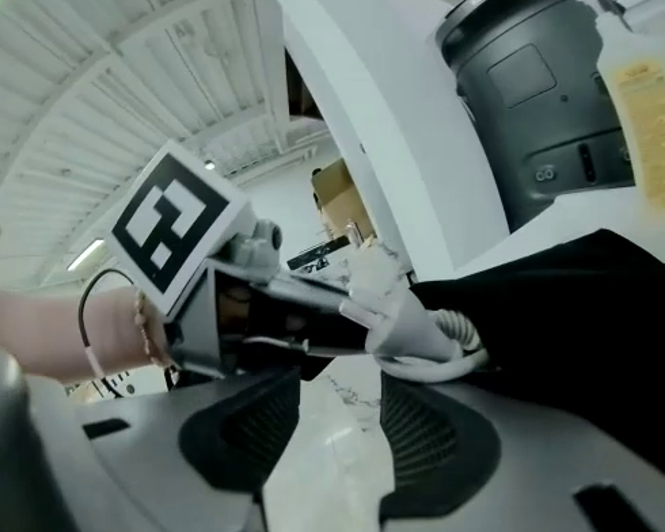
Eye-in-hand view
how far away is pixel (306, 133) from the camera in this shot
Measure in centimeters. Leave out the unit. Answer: 325.7
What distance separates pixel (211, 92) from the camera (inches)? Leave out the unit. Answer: 68.2
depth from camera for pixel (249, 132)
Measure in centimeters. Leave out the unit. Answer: 272.6
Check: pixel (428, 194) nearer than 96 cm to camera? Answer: Yes.
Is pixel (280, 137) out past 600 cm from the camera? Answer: No.
